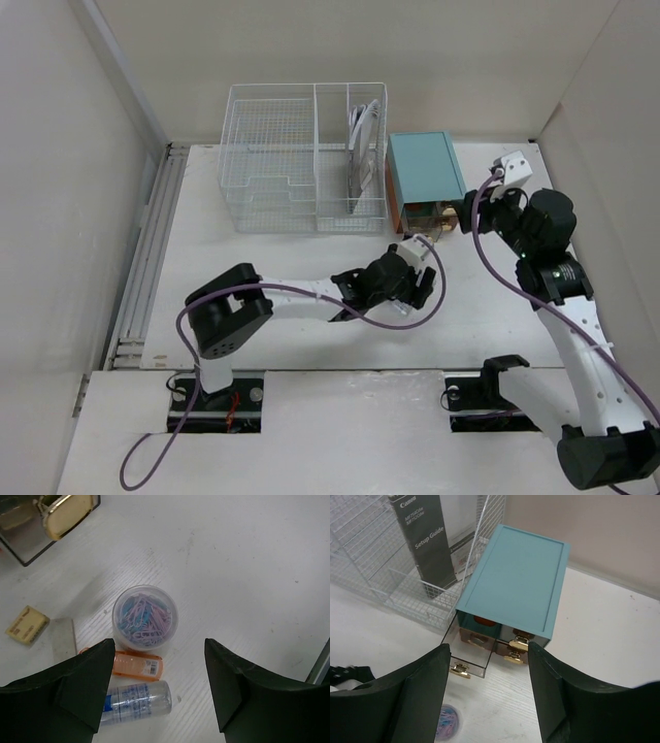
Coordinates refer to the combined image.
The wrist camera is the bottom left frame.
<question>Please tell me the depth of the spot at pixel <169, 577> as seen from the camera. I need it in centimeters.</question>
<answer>Roughly 25.7 centimeters.</answer>
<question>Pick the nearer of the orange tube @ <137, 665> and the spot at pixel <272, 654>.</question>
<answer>The orange tube @ <137, 665> sits closer.</answer>
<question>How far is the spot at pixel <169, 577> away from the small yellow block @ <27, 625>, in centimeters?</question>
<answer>~15.9 centimeters</answer>
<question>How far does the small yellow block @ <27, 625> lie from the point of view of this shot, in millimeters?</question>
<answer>Somewhere near 199 millimeters.</answer>
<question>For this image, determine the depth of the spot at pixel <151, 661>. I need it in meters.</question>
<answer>0.218 meters.</answer>
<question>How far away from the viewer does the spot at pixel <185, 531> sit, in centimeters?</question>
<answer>It's 27.7 centimeters away.</answer>
